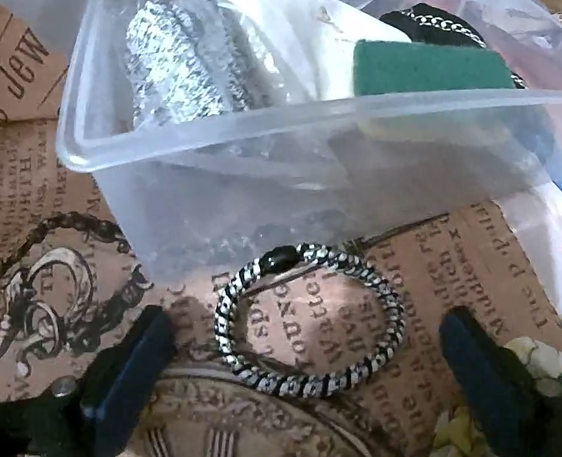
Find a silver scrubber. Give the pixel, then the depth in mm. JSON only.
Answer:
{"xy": [175, 68], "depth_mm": 98}

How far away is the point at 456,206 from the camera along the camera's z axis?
5.99 inches

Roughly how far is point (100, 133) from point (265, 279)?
81 millimetres

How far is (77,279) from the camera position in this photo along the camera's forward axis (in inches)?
4.84

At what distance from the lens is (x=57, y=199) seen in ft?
0.463

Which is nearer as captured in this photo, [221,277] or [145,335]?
[145,335]

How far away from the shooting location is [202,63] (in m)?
0.103

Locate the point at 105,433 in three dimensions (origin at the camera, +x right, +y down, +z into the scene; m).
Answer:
(-0.040, 0.046, 0.066)

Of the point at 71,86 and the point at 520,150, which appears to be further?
the point at 520,150

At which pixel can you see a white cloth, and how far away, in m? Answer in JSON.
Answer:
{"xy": [283, 15], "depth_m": 0.125}

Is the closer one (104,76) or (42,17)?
(104,76)

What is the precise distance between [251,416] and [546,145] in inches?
6.27

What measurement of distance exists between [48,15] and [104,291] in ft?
0.508

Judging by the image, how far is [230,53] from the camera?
0.365 feet

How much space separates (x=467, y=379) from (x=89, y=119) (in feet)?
0.368

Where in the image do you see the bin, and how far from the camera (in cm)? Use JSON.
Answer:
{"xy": [307, 110], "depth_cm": 7.2}

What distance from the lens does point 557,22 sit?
0.512 ft

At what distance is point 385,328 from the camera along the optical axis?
127 millimetres

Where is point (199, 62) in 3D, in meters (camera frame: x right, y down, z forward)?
(-0.025, -0.049, 0.102)

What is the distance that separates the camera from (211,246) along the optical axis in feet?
0.364
